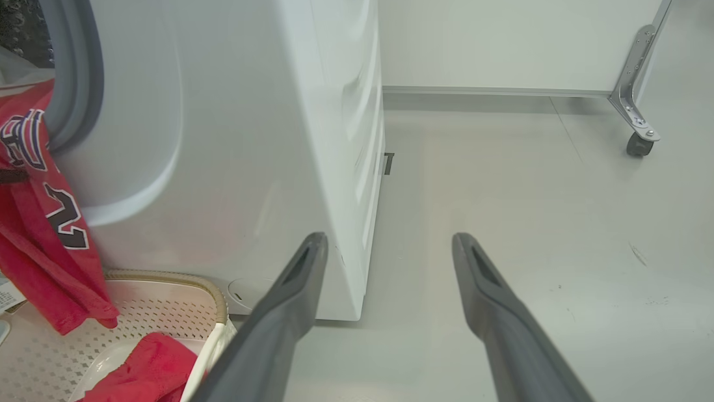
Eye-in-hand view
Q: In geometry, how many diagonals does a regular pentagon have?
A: A regular pentagon has five diagonals.
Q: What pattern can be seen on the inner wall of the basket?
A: The inner wall of the basket has rows of small holes.
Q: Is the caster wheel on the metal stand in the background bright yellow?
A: No, the caster wheel is dark.
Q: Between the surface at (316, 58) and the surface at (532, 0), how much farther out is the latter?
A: about 41.4 cm
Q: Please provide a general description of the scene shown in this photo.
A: A white front-loading laundry machine stands on a pale floor, with a red garment hanging from its round opening above a light-coloured basket. Two grey gripper fingers extend into view from the bottom, and a white panel on a wheeled metal stand is visible in the background.
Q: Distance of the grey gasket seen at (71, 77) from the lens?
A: about 22.6 cm
